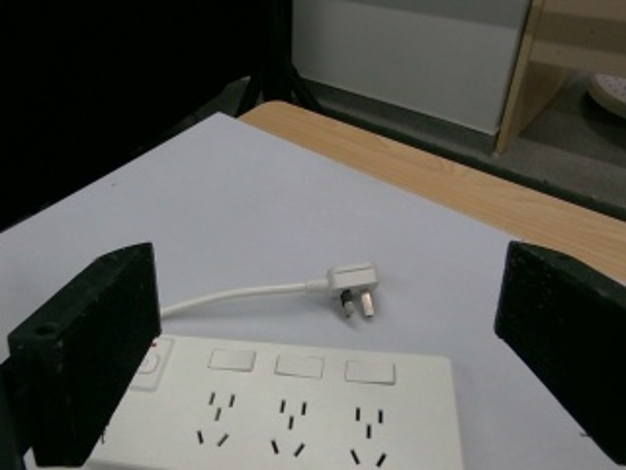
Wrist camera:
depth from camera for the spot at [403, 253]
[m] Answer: The spot at [403, 253] sits about 0.36 meters away.
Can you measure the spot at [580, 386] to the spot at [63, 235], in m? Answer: roughly 0.45 meters
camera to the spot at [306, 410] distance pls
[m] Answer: Somewhere near 0.25 meters.
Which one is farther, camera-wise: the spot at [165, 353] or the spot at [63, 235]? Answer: The spot at [63, 235] sits farther back.
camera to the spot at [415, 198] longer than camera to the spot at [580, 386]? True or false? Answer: true
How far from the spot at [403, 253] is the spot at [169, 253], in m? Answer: Looks like 0.21 meters.
